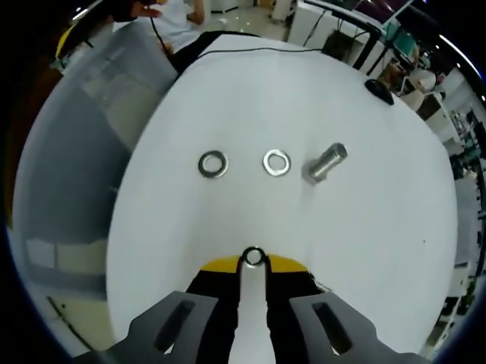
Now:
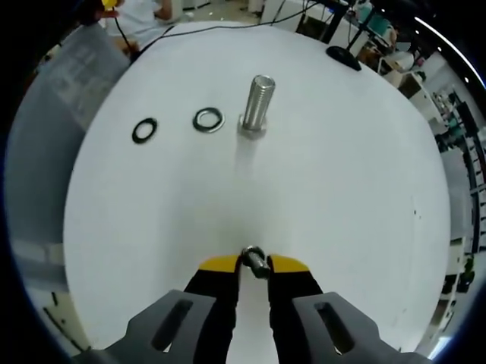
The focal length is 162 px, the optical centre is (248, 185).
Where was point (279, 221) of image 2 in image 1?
[327, 254]
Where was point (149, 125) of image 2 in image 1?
[217, 160]
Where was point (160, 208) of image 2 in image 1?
[233, 243]
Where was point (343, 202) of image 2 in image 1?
[372, 238]
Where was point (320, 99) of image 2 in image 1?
[363, 143]
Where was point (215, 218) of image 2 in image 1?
[281, 252]
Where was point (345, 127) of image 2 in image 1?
[380, 171]
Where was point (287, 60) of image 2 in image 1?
[335, 97]
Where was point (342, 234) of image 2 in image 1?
[367, 264]
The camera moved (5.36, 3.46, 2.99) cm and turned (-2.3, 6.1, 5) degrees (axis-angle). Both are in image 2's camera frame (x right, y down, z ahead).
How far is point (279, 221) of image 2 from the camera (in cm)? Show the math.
Match in image 1: (327, 254)
Lens distortion: too large to triangulate
Depth ≈ 14.6 cm
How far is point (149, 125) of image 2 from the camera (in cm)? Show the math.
Match in image 1: (217, 160)
Lens distortion: too large to triangulate
Depth ≈ 15.3 cm
